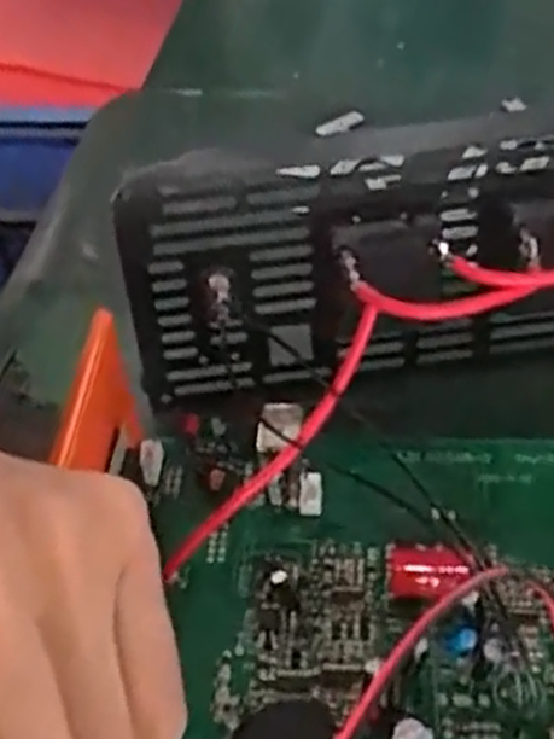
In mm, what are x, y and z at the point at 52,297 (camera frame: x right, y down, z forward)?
(-92, -29, 363)

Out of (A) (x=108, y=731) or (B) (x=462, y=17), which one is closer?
(A) (x=108, y=731)

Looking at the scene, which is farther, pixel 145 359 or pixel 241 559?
pixel 145 359

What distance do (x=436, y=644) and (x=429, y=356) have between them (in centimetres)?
11.6

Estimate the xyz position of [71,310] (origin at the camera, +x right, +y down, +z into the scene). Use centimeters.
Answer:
(-8.4, -2.4, 36.3)

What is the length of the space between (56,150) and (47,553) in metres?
0.646

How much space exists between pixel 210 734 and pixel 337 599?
0.049m

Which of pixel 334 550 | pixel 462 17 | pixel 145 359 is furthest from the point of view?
pixel 462 17

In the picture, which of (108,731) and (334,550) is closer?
(108,731)

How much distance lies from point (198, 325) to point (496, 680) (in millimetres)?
146

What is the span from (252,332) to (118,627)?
0.164m

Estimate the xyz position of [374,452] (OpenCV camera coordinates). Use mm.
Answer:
(31, 27, 287)

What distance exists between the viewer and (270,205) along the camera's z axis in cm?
28.1

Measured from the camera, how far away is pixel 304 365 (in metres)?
0.312

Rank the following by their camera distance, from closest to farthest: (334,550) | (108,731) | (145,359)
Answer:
(108,731) < (334,550) < (145,359)

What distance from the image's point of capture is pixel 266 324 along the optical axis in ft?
0.993

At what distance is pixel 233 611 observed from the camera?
24.4 centimetres

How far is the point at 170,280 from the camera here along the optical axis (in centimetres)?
29.2

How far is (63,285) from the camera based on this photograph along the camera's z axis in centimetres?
36.6

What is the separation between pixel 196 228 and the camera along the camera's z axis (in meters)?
0.283

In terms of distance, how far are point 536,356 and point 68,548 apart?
222mm

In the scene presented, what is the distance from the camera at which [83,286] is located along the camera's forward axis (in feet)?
1.200

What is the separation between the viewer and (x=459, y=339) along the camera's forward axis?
0.314 metres
